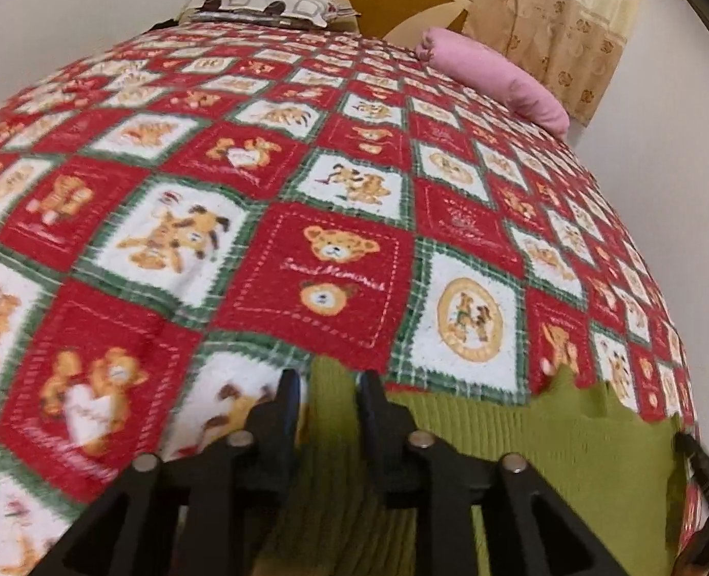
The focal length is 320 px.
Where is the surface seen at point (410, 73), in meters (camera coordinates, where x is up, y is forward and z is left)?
(0.494, 0.596, -0.140)

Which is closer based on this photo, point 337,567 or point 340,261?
point 337,567

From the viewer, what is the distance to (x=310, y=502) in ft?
0.277

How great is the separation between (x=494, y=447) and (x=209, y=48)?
0.719 meters

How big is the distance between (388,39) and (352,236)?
1.316m

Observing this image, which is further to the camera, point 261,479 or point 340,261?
point 340,261

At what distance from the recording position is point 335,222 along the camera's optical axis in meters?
0.183

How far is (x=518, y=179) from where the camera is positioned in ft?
1.165

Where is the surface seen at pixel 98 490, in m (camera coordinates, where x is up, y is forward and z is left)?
(-0.077, 0.070, 0.095)

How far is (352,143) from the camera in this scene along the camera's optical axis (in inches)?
10.35

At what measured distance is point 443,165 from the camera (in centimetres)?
28.8

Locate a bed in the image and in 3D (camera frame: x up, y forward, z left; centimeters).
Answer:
[282,182], at (7.1, 19.8, 4.7)

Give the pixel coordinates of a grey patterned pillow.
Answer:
[267,3]

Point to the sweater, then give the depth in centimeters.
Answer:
(564,454), 12.6 centimeters

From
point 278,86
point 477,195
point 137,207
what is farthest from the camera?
point 278,86

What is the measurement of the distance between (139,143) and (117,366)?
179 millimetres

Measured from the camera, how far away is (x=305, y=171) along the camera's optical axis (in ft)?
0.704

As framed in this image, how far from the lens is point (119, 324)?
0.111 meters

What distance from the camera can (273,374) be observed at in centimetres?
11.5

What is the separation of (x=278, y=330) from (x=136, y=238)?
97mm
